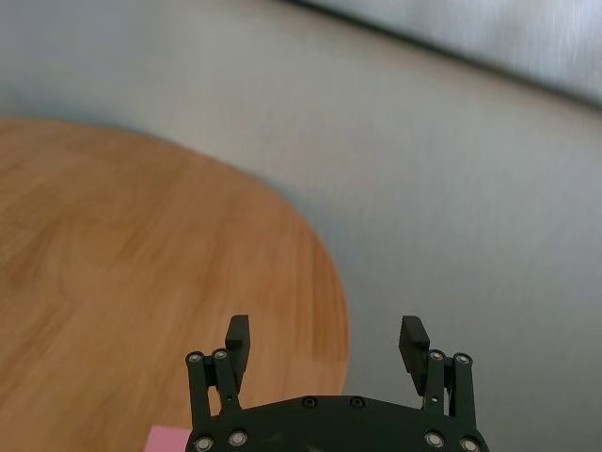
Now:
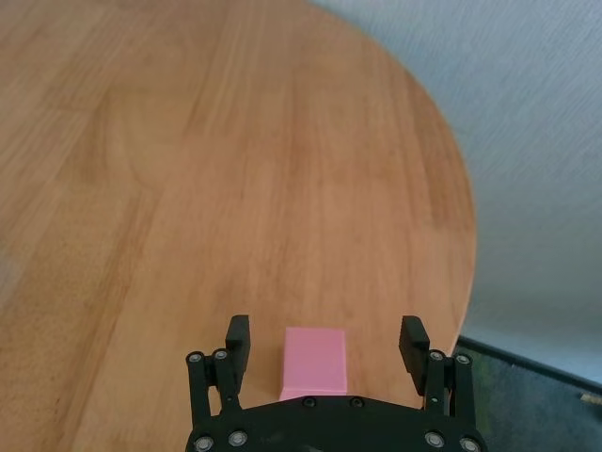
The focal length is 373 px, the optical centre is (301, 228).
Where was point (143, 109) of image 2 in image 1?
[85, 235]
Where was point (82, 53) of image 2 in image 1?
[47, 186]
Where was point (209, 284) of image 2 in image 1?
[98, 388]
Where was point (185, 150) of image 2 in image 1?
[112, 271]
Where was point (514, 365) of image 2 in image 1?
out of view
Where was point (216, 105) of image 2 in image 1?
[149, 240]
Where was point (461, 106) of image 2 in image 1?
[365, 266]
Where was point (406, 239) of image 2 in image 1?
[286, 365]
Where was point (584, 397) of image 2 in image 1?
out of view
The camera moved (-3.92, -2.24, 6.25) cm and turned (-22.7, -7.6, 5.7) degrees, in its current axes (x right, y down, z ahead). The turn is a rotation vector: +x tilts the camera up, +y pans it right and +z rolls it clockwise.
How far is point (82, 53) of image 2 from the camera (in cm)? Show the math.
Same point in image 1: (47, 186)
Lens distortion: small
Corrected for the turn = (47, 186) rotated by (22.7, 7.6, -5.7) degrees = (80, 57)
Shift in y = 57 - 53 = 4 px, too small to triangulate
Depth by eye ≈ 34.3 cm
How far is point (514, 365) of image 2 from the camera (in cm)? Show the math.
Same point in image 1: out of view, so can't triangulate
Depth by eye ≈ 106.7 cm
